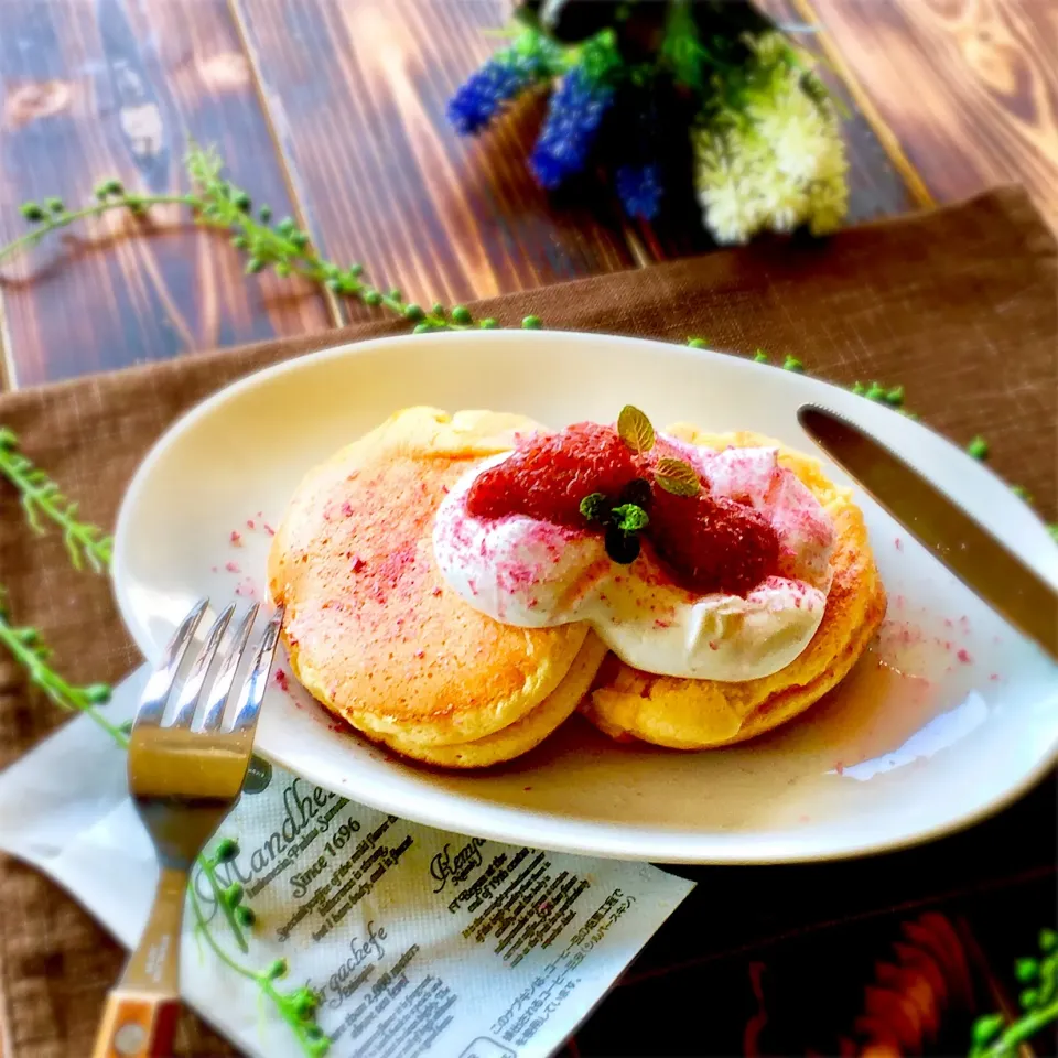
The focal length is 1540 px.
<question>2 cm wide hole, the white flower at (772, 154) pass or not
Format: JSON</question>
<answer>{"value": false}</answer>
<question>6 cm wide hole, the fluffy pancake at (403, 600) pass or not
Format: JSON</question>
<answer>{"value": false}</answer>
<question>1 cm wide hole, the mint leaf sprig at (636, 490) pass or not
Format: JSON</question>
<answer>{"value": false}</answer>
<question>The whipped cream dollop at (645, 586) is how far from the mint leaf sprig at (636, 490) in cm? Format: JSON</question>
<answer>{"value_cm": 2.5}</answer>
